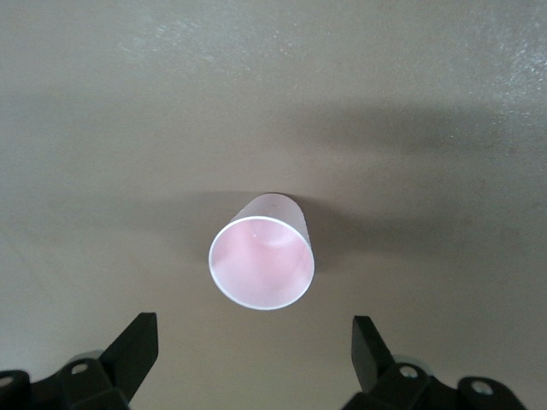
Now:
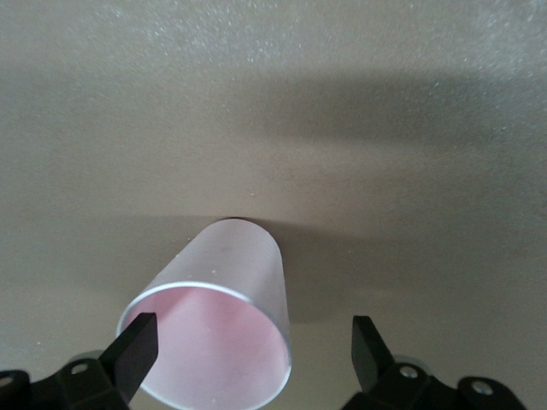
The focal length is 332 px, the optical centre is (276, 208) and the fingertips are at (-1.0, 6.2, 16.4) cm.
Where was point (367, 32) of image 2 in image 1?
[364, 75]
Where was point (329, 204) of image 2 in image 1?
[338, 185]
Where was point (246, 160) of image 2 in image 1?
[283, 154]
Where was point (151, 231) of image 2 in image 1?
[214, 202]
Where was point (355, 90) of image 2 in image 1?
[356, 110]
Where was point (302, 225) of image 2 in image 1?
[319, 199]
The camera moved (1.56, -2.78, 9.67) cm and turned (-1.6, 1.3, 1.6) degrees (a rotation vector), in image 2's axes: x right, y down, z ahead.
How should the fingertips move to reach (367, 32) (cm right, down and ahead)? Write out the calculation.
Same point in image 1: (364, 75)
Lens distortion: small
Corrected for the turn = (364, 75) rotated by (1.6, -1.3, -1.6) degrees = (353, 63)
Parallax in y = 63 - 32 = 31 px
Pixels from centre = 63 - 208 = -145 px
Depth = (focal length · move down - pixels from centre · move ahead) / parallax = (332 · (-2.78) - (-145) · 9.67) / 31 = (-922.96 - (-1402.15)) / 31 = 479.19 / 31 = 15.5 cm
Right of the camera = (x - centre x) · depth / focal length = (367 - 276) · 15.5 / 332 = 4.2 cm
Down from the camera = (y - centre y) · depth / focal length = (32 - 208) · 15.5 / 332 = -8.2 cm
From the fingertips = (right, down, depth) - fingertips = (4.2, -8.2, 15.5) - (-1.0, 6.2, 16.4) = (5.2, -14.4, -0.9) cm
Between the fingers? no
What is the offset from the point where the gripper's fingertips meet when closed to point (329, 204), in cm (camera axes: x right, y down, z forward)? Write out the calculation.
Same point in image 1: (338, 185)
Lens distortion: small
Corrected for the turn = (338, 185) rotated by (1.6, -1.3, -1.6) degrees = (330, 174)
Parallax in y = 174 - 204 = -30 px
Pixels from centre = 174 - 208 = -34 px
Depth = (focal length · move down - pixels from centre · move ahead) / parallax = (332 · (-2.78) - (-34) · 9.67) / (-30) = (-922.96 - (-328.78)) / (-30) = -594.18 / (-30) = 19.8 cm
Right of the camera = (x - centre x) · depth / focal length = (329 - 276) · 19.8 / 332 = 3.2 cm
Down from the camera = (y - centre y) · depth / focal length = (204 - 208) · 19.8 / 332 = -0.2 cm
From the fingertips = (right, down, depth) - fingertips = (3.2, -0.2, 19.8) - (-1.0, 6.2, 16.4) = (4.2, -6.4, 3.4) cm
Between the fingers? no
